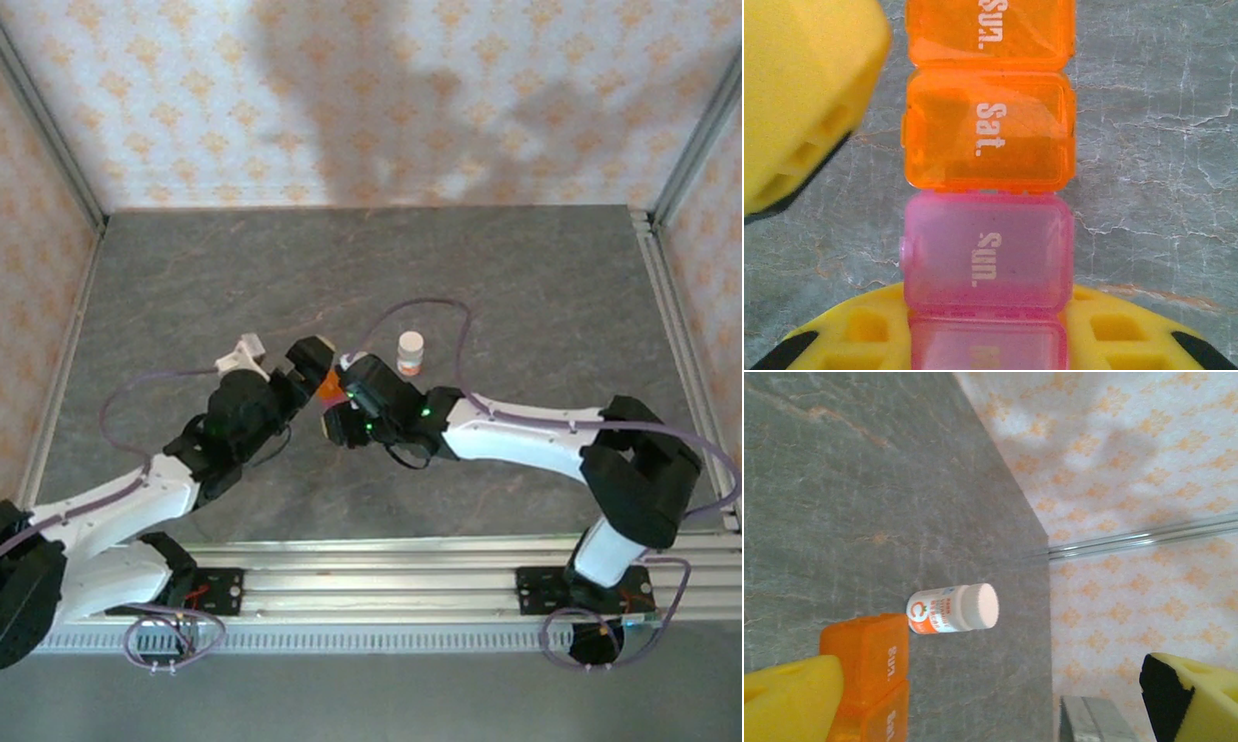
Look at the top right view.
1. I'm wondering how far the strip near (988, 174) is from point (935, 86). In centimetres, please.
2.4
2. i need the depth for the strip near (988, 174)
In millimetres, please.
72
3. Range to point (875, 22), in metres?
0.078
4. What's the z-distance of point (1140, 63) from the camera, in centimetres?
17.3
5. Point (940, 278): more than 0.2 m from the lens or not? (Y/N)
N
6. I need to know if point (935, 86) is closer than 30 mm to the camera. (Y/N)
N
